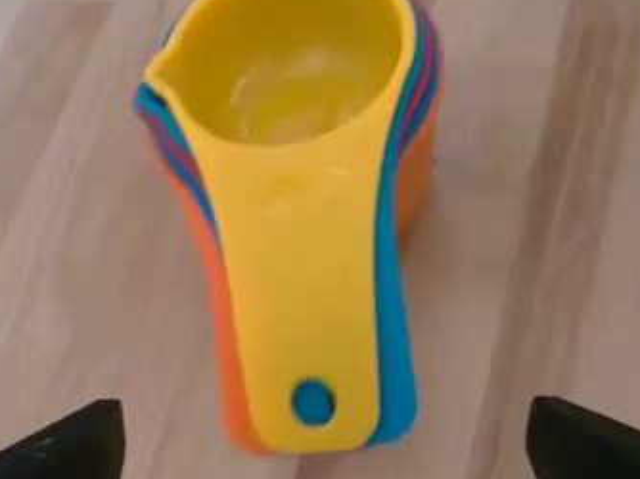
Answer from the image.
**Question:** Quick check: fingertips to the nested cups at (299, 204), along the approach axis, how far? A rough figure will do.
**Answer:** Approximately 48 millimeters.

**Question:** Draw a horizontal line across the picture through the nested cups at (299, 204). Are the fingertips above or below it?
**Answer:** Below.

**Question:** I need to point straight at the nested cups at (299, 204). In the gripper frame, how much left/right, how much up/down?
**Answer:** Left 2 millimeters, then up 33 millimeters.

